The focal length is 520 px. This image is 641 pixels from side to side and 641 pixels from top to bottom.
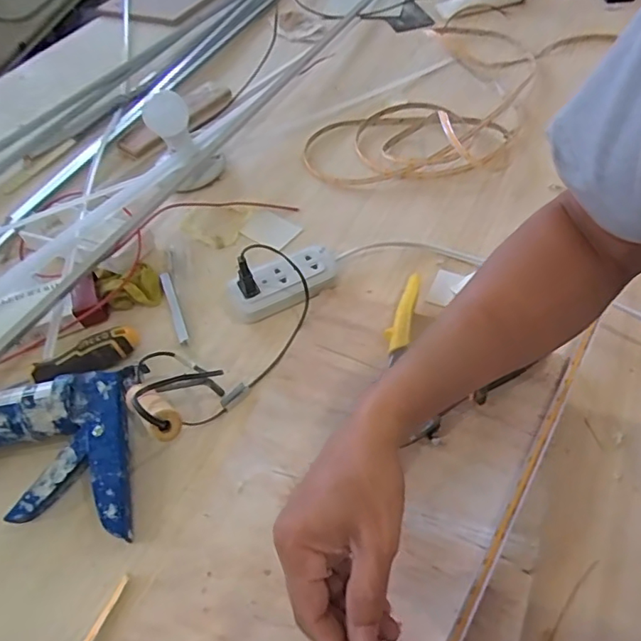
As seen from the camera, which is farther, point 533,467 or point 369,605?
point 533,467

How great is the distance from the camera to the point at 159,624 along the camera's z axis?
1.228 feet

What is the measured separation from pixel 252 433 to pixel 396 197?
1.194 feet

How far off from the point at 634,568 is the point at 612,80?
33.8cm

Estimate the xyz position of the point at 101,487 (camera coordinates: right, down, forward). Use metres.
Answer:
(-0.178, 0.135, 0.422)

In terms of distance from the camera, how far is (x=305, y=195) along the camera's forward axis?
0.68 m

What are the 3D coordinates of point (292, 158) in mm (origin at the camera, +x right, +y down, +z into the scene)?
(-39, -225, 718)

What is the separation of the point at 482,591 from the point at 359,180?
491 millimetres

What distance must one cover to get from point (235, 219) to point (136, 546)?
383 millimetres

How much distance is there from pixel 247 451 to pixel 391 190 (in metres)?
0.39

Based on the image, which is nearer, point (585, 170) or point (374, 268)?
point (585, 170)

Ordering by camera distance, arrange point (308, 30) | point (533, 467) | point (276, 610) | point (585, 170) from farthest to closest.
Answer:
point (308, 30) → point (533, 467) → point (276, 610) → point (585, 170)

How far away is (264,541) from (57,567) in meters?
0.17

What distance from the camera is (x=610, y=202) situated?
0.31m

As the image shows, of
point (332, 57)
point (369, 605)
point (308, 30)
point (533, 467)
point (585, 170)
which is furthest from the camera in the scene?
point (308, 30)

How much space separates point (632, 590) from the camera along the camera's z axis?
375 millimetres

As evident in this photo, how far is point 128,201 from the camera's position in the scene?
0.63 m

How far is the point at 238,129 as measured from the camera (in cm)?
72.0

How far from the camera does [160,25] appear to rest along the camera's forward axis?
1.01 metres

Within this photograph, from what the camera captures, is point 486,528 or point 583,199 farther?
point 486,528

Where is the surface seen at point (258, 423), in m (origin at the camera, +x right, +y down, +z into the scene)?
(-0.056, 0.093, 0.468)

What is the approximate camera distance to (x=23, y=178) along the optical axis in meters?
0.72

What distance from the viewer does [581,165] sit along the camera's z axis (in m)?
0.32
